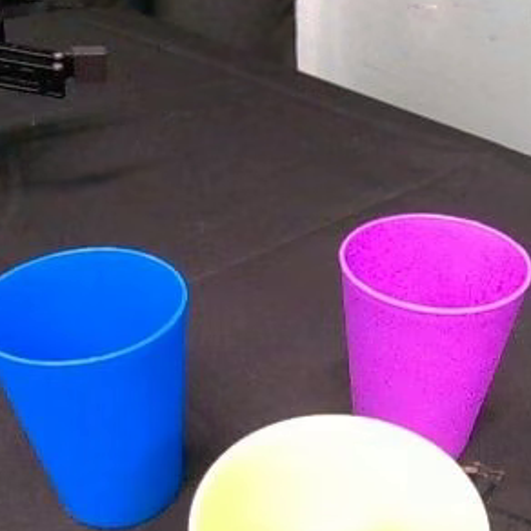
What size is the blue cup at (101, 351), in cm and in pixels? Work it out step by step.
True size ≈ 9.2 cm
Edge pixels: (51, 255), (176, 493)
Size in the image = √((176 - 51)² + (493 - 255)²) = 269 px
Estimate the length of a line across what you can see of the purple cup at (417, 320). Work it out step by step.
True size ≈ 5.5 cm
Edge pixels: (345, 292), (501, 353)
Size in the image = √((501 - 345)² + (353 - 292)²) = 168 px
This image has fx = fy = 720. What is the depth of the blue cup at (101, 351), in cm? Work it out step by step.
Depth = focal length · true size / size in the image = 720 · 9.2 / 269 = 24.6 cm
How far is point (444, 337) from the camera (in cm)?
21.8
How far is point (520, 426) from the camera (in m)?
0.294
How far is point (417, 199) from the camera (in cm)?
45.5
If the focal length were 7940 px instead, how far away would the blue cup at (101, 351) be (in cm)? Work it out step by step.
Depth = focal length · true size / size in the image = 7940 · 9.2 / 269 = 271.6 cm
